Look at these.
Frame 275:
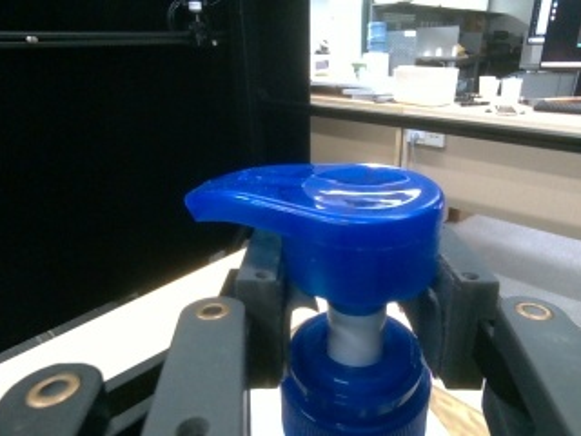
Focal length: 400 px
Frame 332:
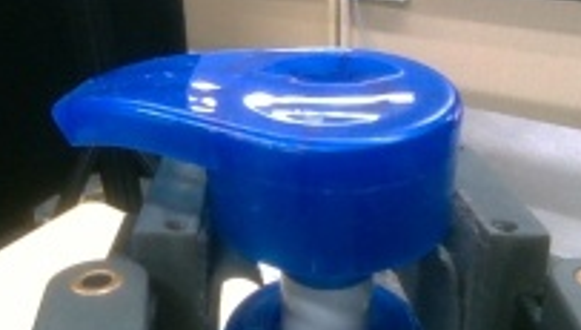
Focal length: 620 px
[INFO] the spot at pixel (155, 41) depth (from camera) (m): 1.48
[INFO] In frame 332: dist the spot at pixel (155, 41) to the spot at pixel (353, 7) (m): 0.53
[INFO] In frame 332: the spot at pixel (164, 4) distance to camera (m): 1.43
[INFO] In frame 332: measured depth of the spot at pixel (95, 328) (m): 0.06
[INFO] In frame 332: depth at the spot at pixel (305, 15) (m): 1.74
